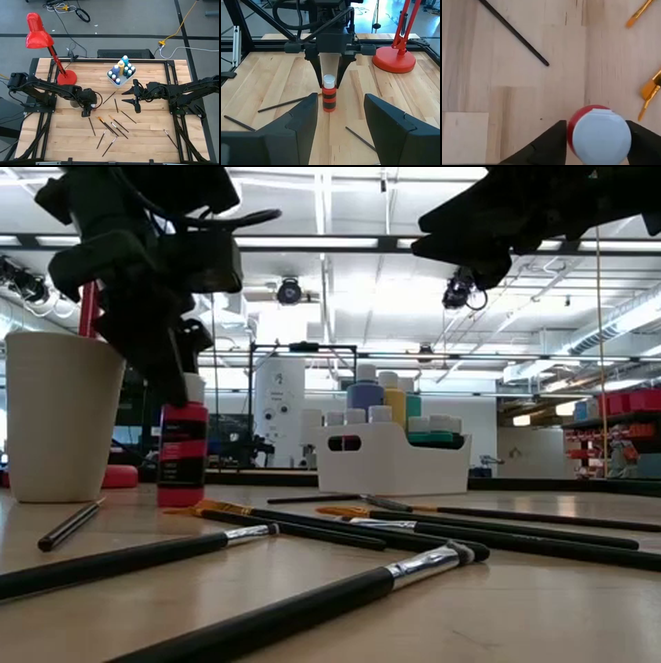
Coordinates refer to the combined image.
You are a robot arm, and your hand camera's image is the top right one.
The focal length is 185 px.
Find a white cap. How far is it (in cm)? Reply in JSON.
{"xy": [600, 143], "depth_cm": 8.2}
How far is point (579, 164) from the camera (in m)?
0.18
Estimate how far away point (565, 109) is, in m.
0.18
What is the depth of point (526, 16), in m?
0.19
